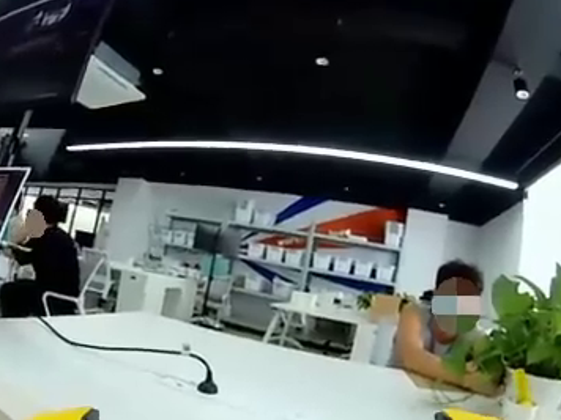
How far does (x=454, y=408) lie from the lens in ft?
1.943

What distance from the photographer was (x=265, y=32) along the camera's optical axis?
2.471 metres

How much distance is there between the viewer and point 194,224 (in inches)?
215.97

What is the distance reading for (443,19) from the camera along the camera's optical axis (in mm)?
1879

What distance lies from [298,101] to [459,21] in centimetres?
191.2

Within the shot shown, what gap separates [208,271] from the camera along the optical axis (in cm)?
429.3

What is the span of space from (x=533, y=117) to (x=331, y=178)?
332.9cm

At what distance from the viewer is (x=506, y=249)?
3610 mm

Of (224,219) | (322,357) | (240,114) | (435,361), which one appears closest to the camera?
(435,361)

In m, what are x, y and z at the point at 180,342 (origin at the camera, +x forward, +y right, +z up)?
(0.846, -0.282, -0.364)

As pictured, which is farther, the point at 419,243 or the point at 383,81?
the point at 419,243

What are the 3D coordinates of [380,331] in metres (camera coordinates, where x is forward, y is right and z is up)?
(2.541, 0.844, -0.984)

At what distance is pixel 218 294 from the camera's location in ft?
15.435

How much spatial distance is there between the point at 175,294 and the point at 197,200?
225.2cm

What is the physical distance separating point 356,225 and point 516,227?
8.153ft

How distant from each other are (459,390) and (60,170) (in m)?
6.503

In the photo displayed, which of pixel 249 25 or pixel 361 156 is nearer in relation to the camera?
pixel 249 25

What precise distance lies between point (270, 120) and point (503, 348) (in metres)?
3.608

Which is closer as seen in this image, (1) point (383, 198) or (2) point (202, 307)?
(2) point (202, 307)

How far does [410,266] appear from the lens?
185.86 inches

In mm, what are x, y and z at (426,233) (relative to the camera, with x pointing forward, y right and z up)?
(4854, 2281, -304)

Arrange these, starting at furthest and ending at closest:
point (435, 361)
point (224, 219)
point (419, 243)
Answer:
point (224, 219) > point (419, 243) > point (435, 361)

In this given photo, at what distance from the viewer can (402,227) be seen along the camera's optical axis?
16.364 feet
